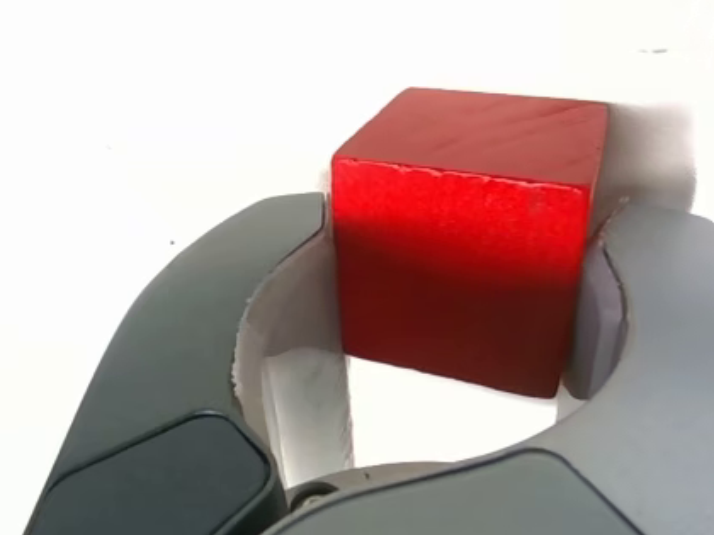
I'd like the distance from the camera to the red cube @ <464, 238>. 0.102 metres
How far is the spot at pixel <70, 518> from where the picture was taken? 0.065 metres
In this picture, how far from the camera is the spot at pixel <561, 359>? 0.106 metres
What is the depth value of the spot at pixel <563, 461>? 0.062 metres
